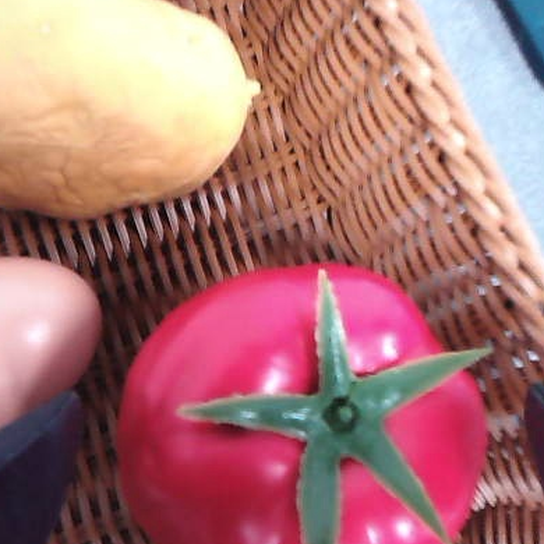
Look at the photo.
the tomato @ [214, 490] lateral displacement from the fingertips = 1.8 centimeters left
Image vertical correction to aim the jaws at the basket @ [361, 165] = Up
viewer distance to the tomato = 12.0 centimeters
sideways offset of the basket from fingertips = 1.6 centimeters right
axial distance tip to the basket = 8.3 centimeters
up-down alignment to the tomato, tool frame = 1.3 centimeters down
